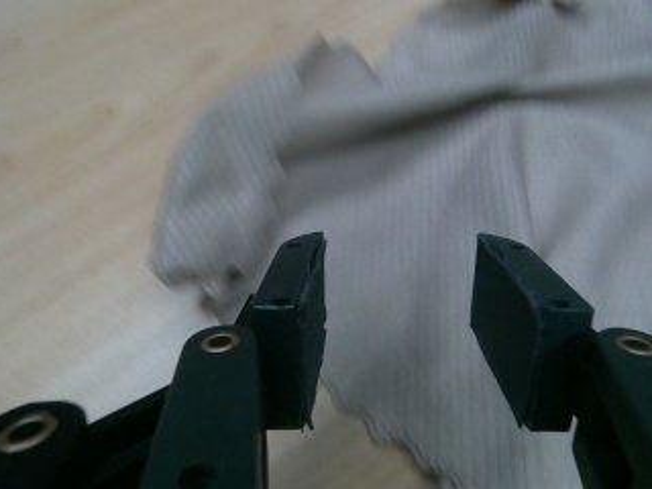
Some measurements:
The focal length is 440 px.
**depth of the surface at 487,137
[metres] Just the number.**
0.165

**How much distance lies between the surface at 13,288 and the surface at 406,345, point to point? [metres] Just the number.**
0.133

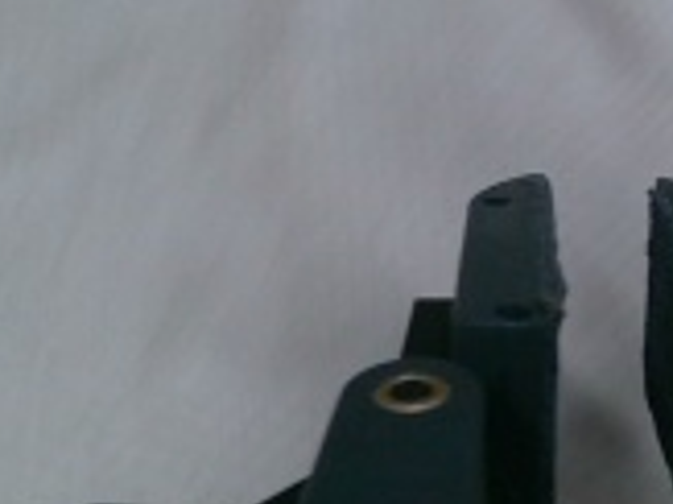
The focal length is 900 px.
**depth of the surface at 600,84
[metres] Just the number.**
0.141

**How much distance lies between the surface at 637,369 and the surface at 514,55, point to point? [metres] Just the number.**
0.062

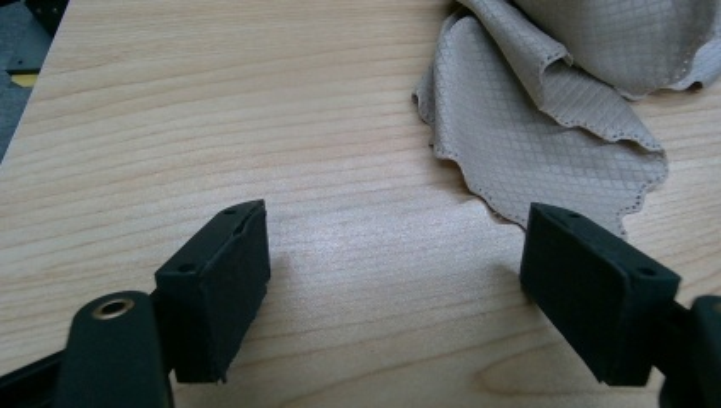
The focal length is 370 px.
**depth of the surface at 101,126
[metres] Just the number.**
0.130

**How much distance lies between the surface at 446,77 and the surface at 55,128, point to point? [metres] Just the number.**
0.138

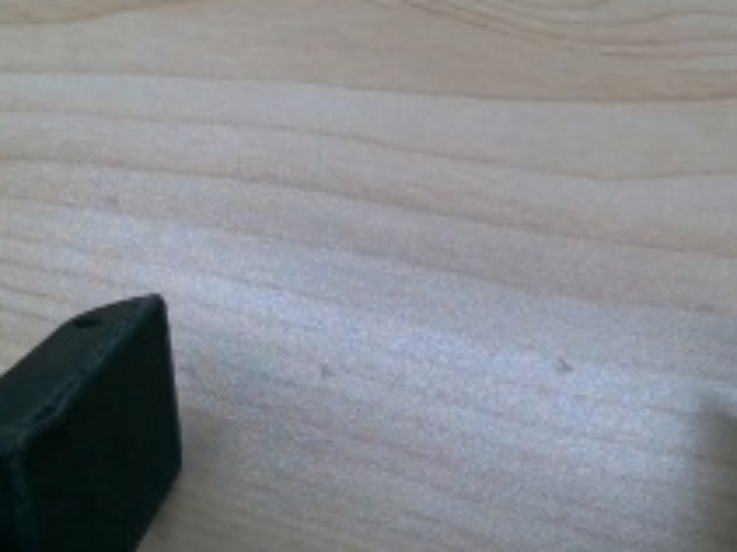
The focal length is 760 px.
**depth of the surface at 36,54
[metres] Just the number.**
0.140

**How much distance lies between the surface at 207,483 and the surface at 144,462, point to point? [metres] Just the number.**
0.019

